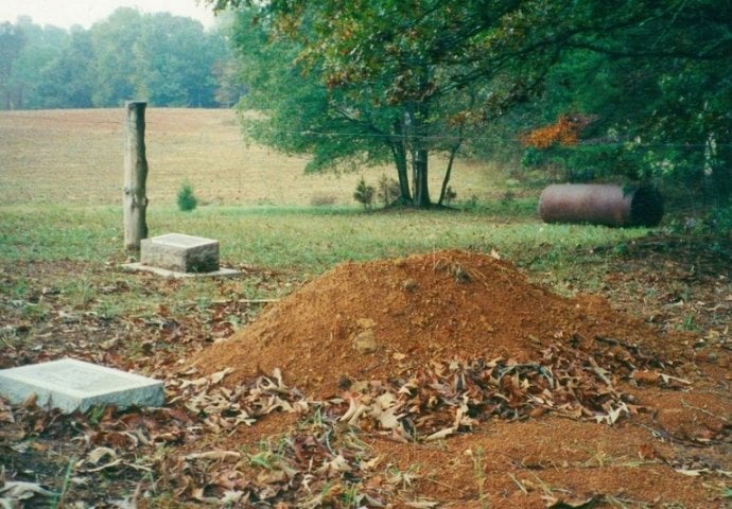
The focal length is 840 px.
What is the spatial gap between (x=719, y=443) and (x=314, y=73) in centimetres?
2156

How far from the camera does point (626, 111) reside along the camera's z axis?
48.9ft

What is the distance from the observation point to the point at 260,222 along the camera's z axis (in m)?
20.0

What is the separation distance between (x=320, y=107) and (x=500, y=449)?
71.9 feet

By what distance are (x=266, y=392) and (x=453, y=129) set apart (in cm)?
2107

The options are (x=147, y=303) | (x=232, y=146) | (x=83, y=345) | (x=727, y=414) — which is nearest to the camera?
(x=727, y=414)

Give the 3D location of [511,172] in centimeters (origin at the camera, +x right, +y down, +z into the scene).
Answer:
(570, -321, 3278)

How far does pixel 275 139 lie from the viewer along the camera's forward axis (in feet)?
83.8

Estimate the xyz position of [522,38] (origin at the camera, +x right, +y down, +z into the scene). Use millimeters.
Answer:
(2156, -2974, 11555)

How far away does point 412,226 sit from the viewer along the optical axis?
64.1 ft

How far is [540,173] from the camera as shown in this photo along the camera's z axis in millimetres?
31578

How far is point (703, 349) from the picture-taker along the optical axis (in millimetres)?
7082

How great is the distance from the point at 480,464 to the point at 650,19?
8.05 meters

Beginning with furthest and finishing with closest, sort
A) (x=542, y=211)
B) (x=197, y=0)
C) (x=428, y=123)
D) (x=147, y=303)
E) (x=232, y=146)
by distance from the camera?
(x=232, y=146) > (x=428, y=123) > (x=542, y=211) > (x=197, y=0) > (x=147, y=303)

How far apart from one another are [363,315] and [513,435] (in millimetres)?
1634

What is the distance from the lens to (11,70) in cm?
1991

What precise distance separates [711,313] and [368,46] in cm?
531

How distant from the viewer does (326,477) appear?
4.19m

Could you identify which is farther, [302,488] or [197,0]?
[197,0]

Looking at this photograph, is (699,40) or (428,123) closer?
(699,40)

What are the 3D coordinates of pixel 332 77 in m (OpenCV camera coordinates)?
(-0.46, -2.44, 11.58)

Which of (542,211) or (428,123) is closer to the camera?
(542,211)

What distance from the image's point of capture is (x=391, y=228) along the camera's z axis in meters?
18.9
